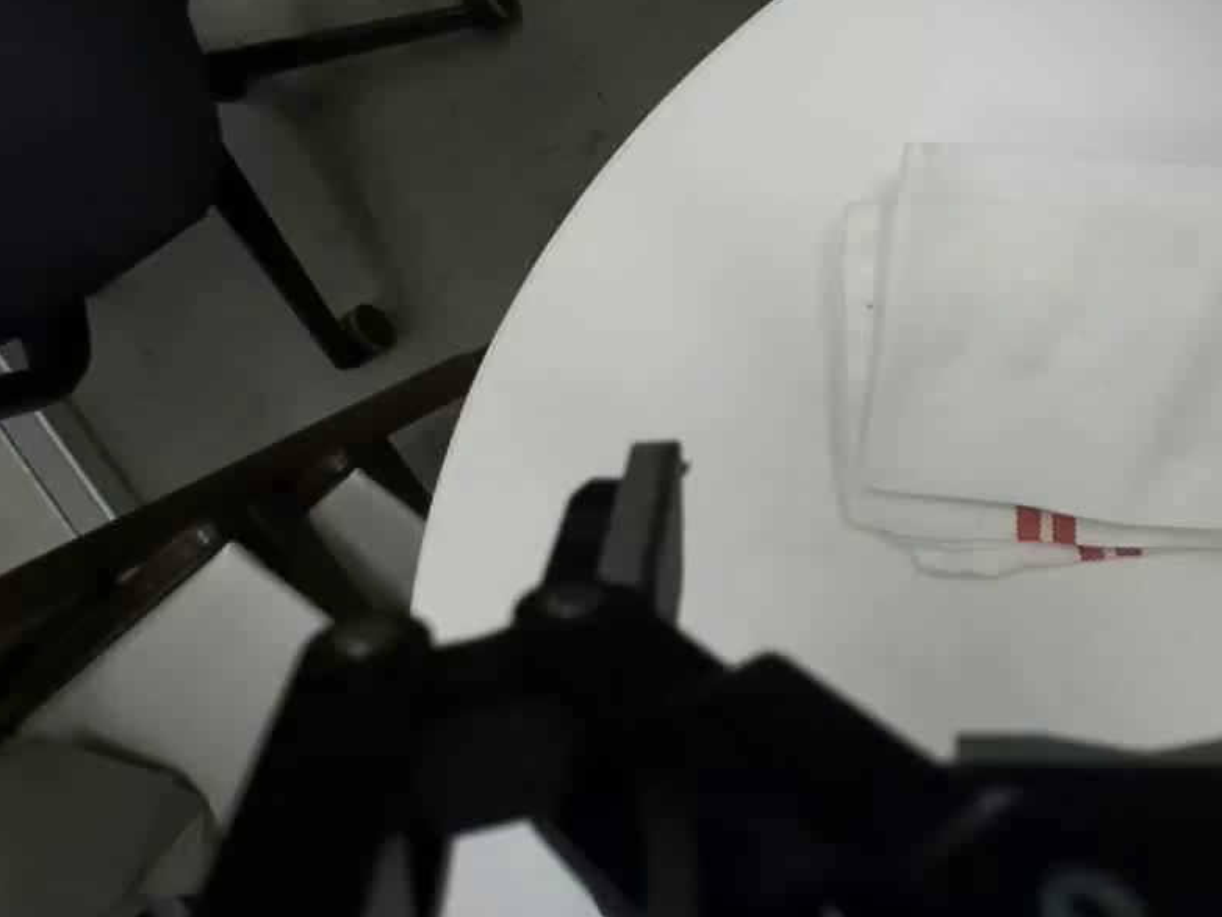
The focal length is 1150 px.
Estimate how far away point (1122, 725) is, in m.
0.49
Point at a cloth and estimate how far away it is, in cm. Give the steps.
Location: (1067, 310)
Edges: (1070, 150), (1075, 560)
Span in the image = √((1075 − 1070)² + (560 − 150)²) = 410 px
Actual span ≈ 16.9 cm
Distance = focal length × actual span / span in the image = 1150 × 16.9 / 410 = 47.4 cm
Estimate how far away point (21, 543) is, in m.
1.73
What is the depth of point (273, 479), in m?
0.88
